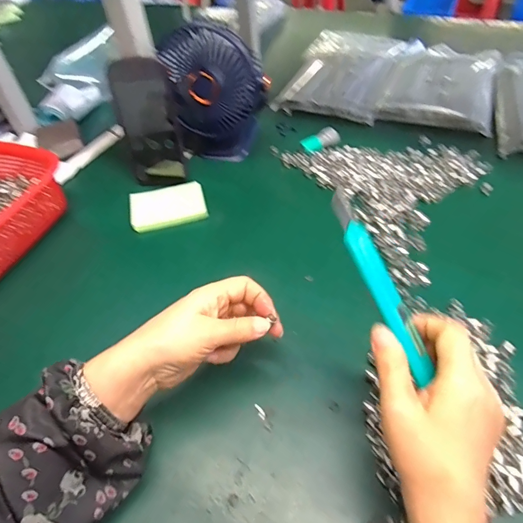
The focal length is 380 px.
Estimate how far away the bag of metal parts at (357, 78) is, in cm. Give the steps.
Opposite edges: (270, 107), (424, 47)
Actual size: about 33.4 cm
Size in pixels = sqrt((424 - 270)^2 + (107 - 47)^2) = 165 px
Distance from the camera = focal length * actual size / size in pixels = 380 * 33.4 / 165 = 76.9 cm
